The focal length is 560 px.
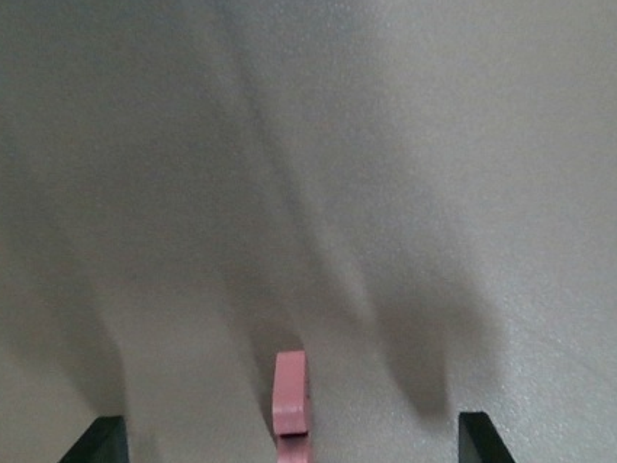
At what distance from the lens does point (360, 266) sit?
159 mm

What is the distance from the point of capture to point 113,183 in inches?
6.33

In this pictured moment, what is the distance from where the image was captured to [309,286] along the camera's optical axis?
0.525 feet

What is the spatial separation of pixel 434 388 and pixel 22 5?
159mm

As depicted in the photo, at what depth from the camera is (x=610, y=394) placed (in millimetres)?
158

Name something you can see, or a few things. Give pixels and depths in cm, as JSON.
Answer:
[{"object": "red letter", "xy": [291, 418], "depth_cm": 14.4}]

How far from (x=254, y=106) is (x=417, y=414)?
99 mm

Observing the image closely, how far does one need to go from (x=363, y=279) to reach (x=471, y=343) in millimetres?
36

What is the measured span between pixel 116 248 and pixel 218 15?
0.072 meters

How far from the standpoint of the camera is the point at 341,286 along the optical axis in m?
0.160

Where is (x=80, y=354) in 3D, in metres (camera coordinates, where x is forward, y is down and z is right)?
(0.165, 0.036, -0.066)

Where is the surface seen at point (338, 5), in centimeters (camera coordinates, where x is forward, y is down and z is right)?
(15.4, -6.3, 0.8)

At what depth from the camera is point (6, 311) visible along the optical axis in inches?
6.51

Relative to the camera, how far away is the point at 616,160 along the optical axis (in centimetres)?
15.3

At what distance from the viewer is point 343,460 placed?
16.4cm
